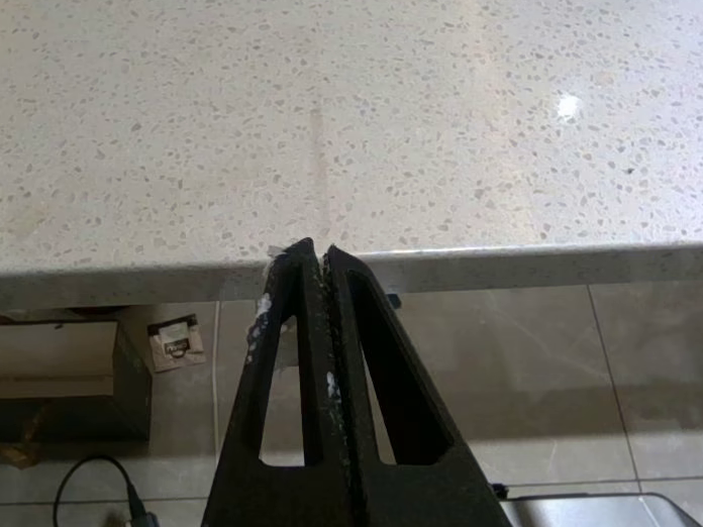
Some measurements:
**Question:** Give me the range from the camera to pixel (500,183).
**Answer:** approximately 31.1 centimeters

**Question:** Pixel (424,230) nearer to the lens than pixel (508,322)?
**Answer:** yes

**Question:** Does pixel (682,103) lie farther from the camera than pixel (476,260)?
**Answer:** yes

**Question:** Tell me the distance from the viewpoint to pixel (112,438).
**Answer:** approximately 104.3 centimeters

